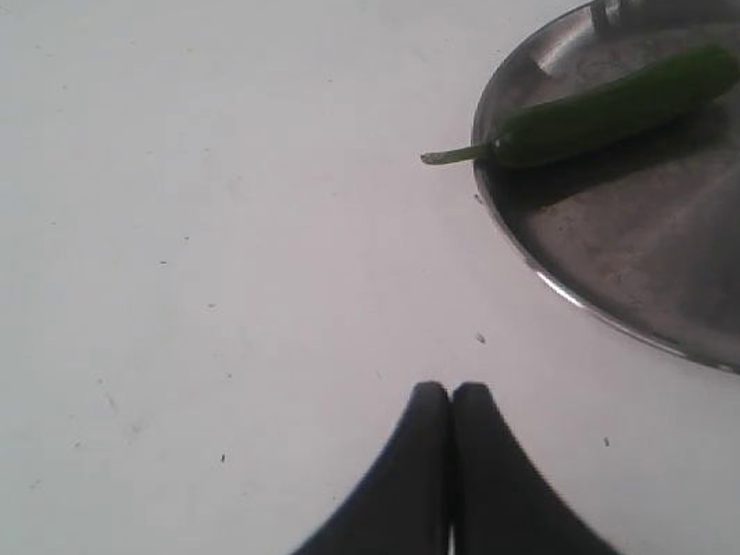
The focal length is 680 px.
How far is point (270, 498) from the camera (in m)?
0.214
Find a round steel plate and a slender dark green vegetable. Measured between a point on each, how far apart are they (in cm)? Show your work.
Round steel plate: pixel (556, 283), depth ~ 25.9 cm
Slender dark green vegetable: pixel (611, 107), depth ~ 28.7 cm
Difference in the image plane ~ 7.8 cm
Depth difference = 28.7 - 25.9 = 2.8 cm
Distance = sqrt(difference in the image plane**2 + depth difference**2) = sqrt(7.8**2 + 2.8**2) = 8.3 cm
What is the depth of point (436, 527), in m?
0.075
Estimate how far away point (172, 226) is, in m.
0.306
